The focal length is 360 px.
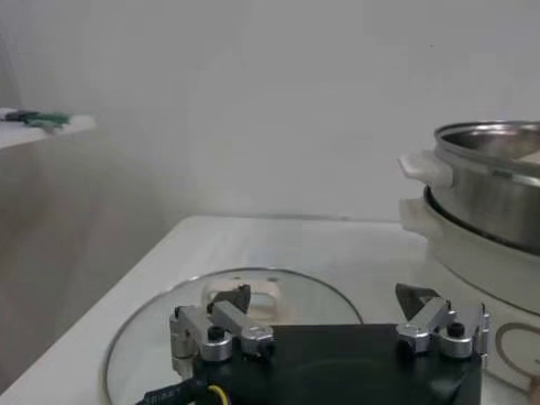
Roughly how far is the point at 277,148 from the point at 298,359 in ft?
1.919

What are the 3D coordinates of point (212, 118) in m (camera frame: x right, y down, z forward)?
(-0.107, -0.161, 0.710)

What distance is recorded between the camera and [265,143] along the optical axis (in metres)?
0.707

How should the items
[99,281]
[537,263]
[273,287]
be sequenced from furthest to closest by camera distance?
1. [99,281]
2. [273,287]
3. [537,263]

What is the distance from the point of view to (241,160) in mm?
729

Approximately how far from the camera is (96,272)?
90.3cm

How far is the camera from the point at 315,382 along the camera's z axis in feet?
0.428

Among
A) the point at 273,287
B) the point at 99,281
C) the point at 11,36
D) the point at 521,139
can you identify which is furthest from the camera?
the point at 99,281

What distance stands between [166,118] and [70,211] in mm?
329

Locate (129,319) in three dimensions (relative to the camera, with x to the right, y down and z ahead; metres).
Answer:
(-0.169, 0.141, 0.451)

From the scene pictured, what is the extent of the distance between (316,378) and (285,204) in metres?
0.615

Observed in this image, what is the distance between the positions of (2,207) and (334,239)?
76.1cm

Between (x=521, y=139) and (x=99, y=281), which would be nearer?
(x=521, y=139)

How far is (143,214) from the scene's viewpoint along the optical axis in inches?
32.20

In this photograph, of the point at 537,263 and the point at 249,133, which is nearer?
the point at 537,263

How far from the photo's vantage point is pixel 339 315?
1.434 ft

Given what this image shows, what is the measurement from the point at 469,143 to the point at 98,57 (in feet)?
2.171

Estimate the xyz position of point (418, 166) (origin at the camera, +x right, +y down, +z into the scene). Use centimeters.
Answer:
(15.1, -3.6, 35.6)

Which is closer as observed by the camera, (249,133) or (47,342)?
(249,133)

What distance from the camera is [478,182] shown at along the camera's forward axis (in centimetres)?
30.2

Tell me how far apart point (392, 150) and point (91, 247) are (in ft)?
2.310

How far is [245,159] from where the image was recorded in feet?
2.385

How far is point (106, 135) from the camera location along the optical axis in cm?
76.6
